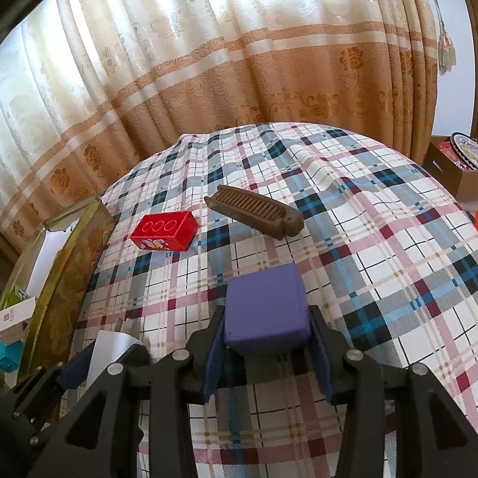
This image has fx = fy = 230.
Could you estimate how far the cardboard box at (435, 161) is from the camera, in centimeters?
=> Approx. 61.7 centimeters
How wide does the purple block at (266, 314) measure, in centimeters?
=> Approx. 3.9 centimeters
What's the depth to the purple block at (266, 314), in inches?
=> Approx. 3.9 inches
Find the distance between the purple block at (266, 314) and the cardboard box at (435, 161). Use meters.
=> Approx. 0.901 meters
